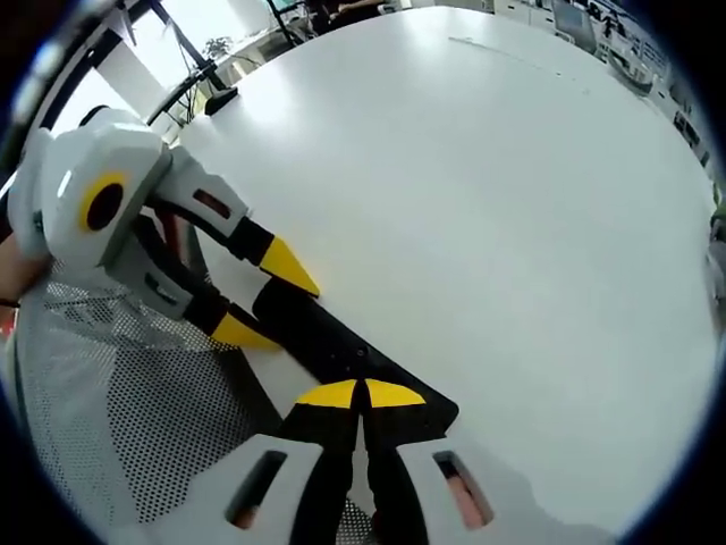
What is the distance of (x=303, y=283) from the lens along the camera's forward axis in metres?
0.154

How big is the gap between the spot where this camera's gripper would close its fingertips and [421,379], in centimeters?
2.6

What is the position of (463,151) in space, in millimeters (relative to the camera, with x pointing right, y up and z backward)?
(89, 105, -176)

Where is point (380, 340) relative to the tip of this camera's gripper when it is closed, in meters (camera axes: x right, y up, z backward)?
(0.001, 0.013, -0.017)

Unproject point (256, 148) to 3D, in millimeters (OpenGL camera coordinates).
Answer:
(-136, 162, -261)

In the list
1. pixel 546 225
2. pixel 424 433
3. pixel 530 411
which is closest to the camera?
pixel 424 433

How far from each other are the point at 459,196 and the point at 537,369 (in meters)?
0.133

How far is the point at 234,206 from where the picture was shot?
123 millimetres

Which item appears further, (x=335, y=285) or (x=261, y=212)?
(x=261, y=212)

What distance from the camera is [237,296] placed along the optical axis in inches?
7.22

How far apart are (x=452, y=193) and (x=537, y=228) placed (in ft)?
0.234

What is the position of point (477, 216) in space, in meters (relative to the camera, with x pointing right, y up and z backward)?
(0.083, 0.040, -0.154)

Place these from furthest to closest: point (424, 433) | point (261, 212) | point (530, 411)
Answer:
point (261, 212) > point (530, 411) > point (424, 433)

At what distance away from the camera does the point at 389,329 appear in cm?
14.5

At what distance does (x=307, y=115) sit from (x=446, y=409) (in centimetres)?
33.6

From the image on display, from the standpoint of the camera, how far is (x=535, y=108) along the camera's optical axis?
0.174 m

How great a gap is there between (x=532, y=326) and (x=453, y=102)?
0.780ft

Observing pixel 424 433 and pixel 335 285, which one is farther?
pixel 335 285

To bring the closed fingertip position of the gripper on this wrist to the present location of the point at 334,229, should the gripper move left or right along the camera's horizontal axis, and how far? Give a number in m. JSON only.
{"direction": "left", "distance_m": 0.032}

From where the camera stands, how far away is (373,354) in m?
0.133

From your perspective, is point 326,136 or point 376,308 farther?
point 326,136

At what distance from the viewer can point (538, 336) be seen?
4.58 inches

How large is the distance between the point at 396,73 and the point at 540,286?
329 mm

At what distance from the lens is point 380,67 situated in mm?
271

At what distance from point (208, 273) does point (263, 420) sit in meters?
0.149

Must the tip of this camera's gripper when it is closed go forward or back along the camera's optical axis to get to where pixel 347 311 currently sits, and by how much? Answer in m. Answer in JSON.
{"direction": "forward", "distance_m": 0.028}

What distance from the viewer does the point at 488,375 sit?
11.9 centimetres
